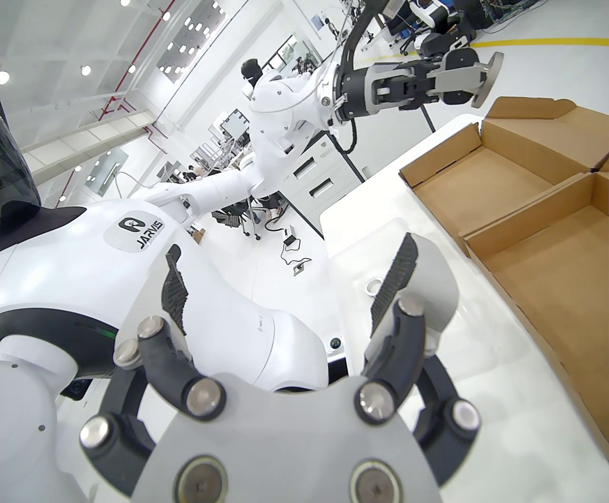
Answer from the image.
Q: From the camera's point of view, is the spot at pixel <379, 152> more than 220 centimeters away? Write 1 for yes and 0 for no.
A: 0
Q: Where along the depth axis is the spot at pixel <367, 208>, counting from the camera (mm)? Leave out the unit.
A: 750
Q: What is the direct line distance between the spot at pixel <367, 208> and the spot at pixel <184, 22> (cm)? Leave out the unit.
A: 603.9
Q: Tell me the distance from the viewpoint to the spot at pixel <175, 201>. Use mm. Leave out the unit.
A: 459
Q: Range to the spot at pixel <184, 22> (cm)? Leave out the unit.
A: 424.1
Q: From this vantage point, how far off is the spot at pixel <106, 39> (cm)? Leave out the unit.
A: 375.6
